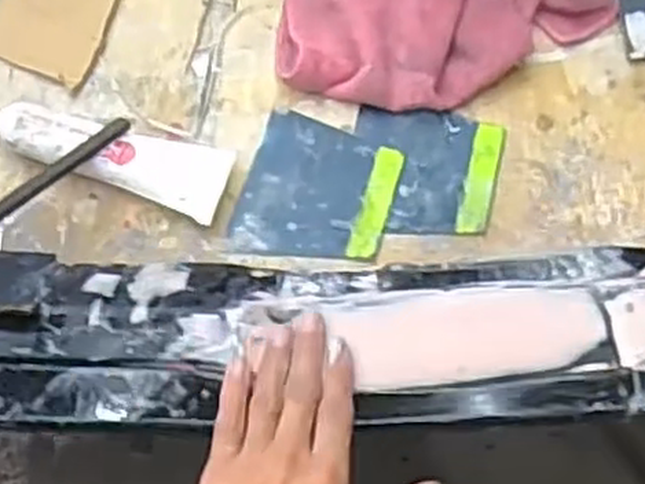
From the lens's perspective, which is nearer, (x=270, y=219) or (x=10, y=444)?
(x=270, y=219)

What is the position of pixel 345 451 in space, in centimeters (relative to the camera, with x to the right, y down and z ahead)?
(1.2, 10.6, 46.4)

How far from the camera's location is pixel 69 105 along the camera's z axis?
0.652 metres

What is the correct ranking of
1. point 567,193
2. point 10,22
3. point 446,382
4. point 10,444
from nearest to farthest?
point 446,382 < point 567,193 < point 10,22 < point 10,444

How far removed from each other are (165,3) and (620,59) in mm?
330

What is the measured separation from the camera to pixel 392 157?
2.005ft

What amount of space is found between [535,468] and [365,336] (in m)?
0.629

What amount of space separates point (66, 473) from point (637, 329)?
786 mm

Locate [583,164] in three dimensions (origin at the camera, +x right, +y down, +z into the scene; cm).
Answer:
(16.9, -5.0, 60.0)

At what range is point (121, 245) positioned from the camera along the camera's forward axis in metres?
0.600

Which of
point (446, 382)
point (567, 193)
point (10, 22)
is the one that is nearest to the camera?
point (446, 382)

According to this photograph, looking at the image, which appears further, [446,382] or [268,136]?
[268,136]

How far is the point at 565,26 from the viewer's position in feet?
2.097

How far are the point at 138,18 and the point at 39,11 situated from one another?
0.261 ft

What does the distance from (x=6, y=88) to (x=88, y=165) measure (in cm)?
11.7

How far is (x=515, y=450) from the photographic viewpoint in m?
1.058

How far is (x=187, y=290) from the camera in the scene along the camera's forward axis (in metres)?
0.524

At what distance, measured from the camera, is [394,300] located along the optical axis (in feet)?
1.717

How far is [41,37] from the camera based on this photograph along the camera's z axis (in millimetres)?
679

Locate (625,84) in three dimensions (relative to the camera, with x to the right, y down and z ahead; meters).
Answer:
(0.204, -0.106, 0.625)

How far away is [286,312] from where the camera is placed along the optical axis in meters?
0.521

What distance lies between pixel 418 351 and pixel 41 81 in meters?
0.349

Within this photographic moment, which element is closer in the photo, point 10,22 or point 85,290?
point 85,290
